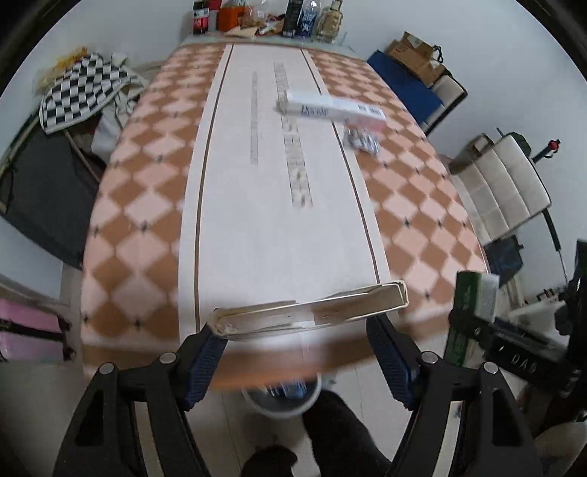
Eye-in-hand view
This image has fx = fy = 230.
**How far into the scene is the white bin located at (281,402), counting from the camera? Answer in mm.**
635

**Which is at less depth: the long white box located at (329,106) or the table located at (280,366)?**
table

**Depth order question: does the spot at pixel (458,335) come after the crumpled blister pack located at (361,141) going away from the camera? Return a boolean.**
false

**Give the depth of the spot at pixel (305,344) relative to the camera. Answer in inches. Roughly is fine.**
9

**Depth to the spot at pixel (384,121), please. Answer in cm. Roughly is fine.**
41

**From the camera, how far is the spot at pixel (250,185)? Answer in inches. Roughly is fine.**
12

